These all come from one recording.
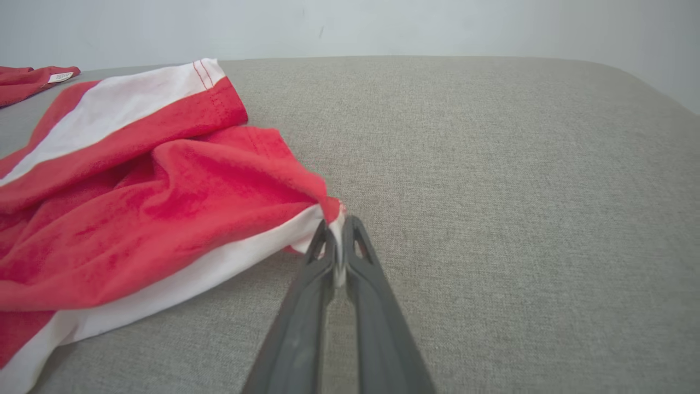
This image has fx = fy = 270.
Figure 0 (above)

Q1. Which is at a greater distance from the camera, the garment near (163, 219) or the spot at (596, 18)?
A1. It would be the spot at (596, 18).

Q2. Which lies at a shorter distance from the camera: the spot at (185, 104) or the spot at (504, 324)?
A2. The spot at (504, 324) is the nearer one.

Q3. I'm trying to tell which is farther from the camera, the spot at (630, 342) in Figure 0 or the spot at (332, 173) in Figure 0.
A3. The spot at (332, 173) in Figure 0 is further.

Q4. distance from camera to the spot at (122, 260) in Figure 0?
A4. Its depth is about 128 millimeters.

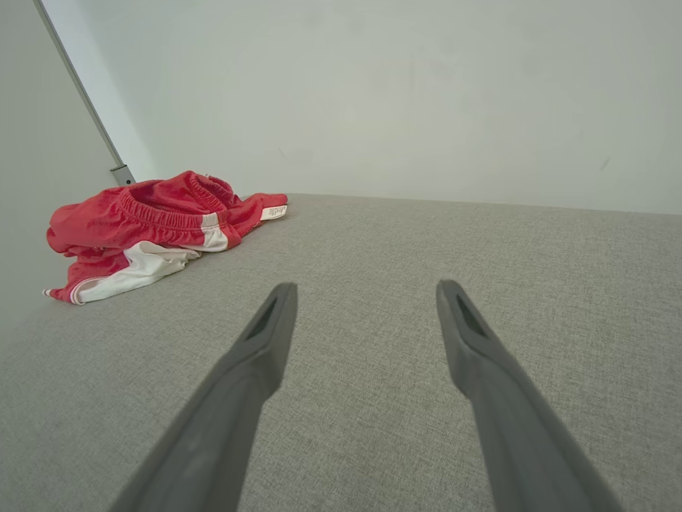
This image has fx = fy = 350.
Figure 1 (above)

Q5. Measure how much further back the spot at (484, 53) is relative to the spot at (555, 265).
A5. The spot at (484, 53) is 219 millimeters farther back.

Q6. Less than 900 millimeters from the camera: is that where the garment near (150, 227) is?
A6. Yep

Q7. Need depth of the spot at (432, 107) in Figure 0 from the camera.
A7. Maybe 241 millimeters.

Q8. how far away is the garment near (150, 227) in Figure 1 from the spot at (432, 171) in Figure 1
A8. Just about 416 millimeters.

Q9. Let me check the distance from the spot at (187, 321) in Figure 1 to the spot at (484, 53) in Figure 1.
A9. My estimate is 480 millimeters.

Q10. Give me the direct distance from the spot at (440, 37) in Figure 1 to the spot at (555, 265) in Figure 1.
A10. 391 millimeters or so.

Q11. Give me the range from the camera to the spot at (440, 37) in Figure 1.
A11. It's 483 millimeters away.

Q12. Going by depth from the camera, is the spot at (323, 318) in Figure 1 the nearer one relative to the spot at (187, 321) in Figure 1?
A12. Yep

